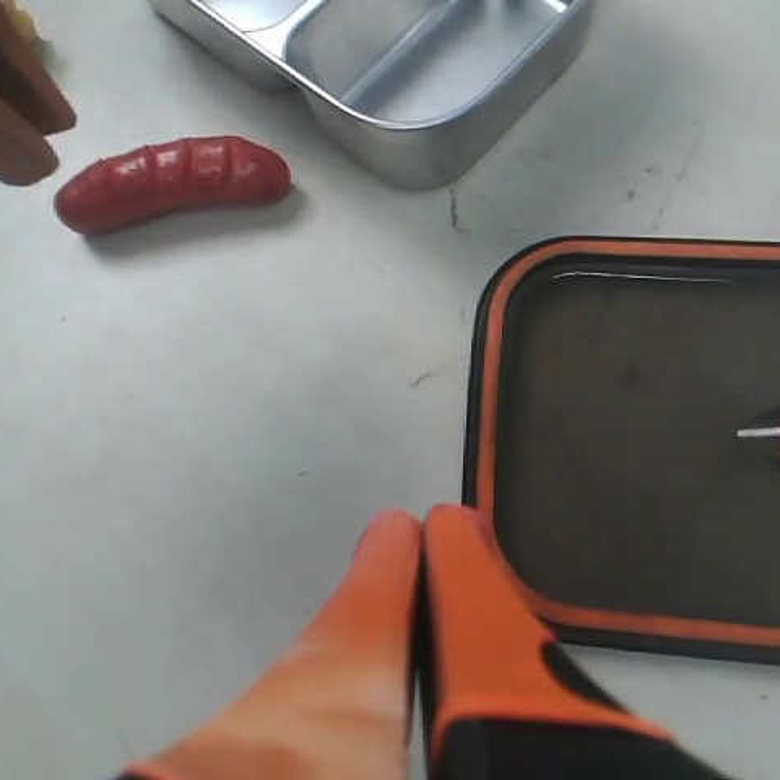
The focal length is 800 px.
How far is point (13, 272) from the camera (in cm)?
34.2
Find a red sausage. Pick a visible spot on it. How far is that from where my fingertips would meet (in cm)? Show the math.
Where the fingertips would meet: at (426, 568), depth ≈ 12.0 cm
Red sausage: at (184, 174), depth ≈ 32.2 cm
Ahead = object depth − fingertip depth = 32.2 − 12.0 = 20.2 cm
Right of the fingertips ≈ -9.8 cm
Down from the fingertips ≈ -10.4 cm
Total distance = √(ahead² + right² + down²) = √(20.2² + (-9.8)² + (-10.4)²) = 24.7 cm
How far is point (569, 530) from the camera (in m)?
0.289
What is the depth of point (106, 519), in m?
0.303
